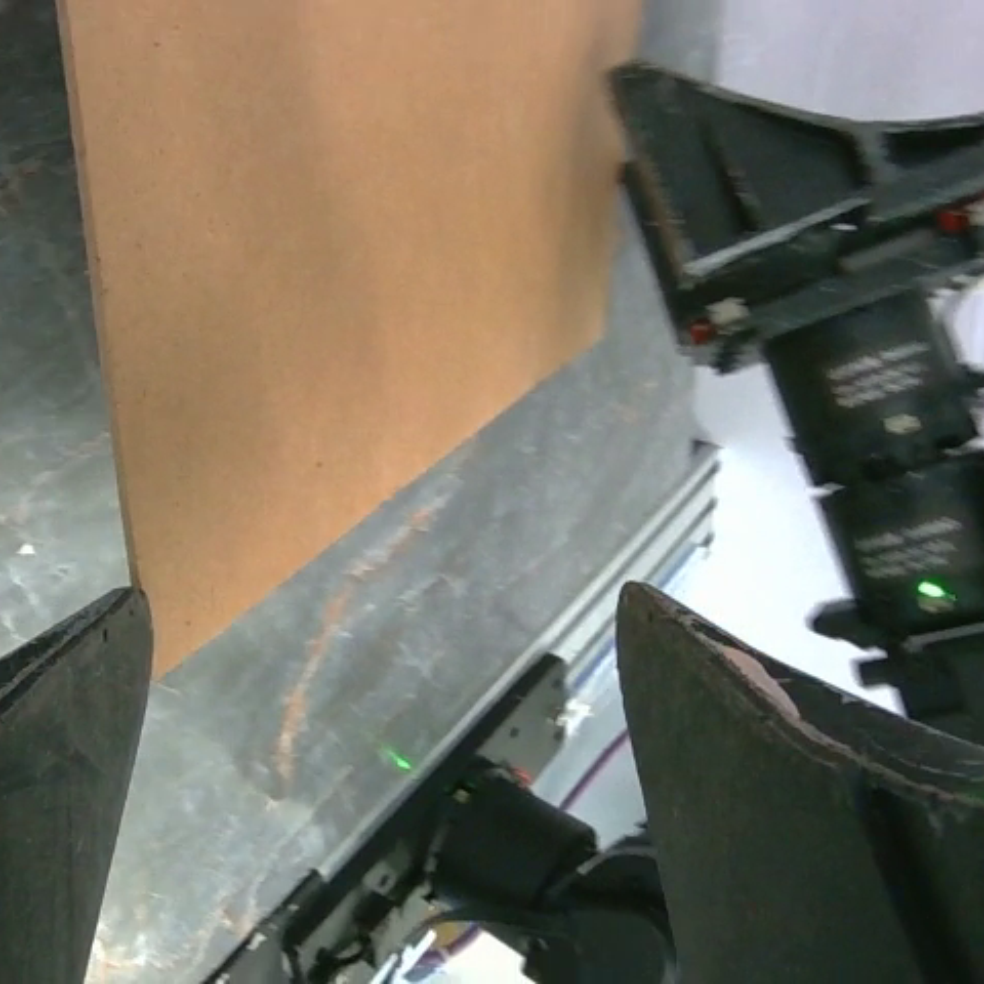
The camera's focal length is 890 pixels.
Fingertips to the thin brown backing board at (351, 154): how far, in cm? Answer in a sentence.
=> The straight-line distance between the gripper tips and the thin brown backing board is 11.7 cm.
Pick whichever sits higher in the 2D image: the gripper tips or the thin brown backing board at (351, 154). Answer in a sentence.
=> In the 2D image, the thin brown backing board at (351, 154) appears higher than the gripper tips.
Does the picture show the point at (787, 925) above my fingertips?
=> No.
